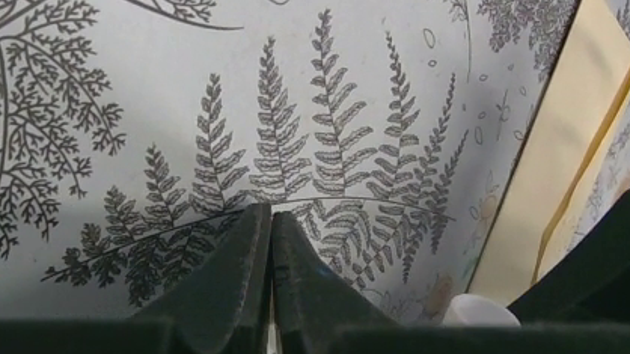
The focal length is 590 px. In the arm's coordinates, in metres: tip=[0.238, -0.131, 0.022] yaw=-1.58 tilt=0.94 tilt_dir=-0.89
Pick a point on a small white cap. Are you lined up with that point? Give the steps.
Small white cap: pixel (470, 309)
Where the gripper would land if lowered straight down: (257, 215)
Offset right in the picture ≈ 0.040 m
Offset up in the picture ≈ -0.028 m
Picture right, in the arm's axes = (cos(yaw), sin(yaw)) = (cos(-1.58), sin(-1.58)) = (-0.009, -1.000)
Picture up, in the arm's axes = (-sin(yaw), cos(yaw)) = (1.000, -0.009)
Move = offset right × picture right + offset up × picture up = 0.040 × (-0.009, -1.000) + (-0.028) × (1.000, -0.009) = (-0.028, -0.040) m
Target = tip + move = (0.238, -0.131) + (-0.028, -0.040) = (0.210, -0.171) m
Length of the move = √((-0.028)² + (-0.040)²) = 0.049 m
Lined up (within 0.02 m)? 0.049 ≥ 0.02, so no
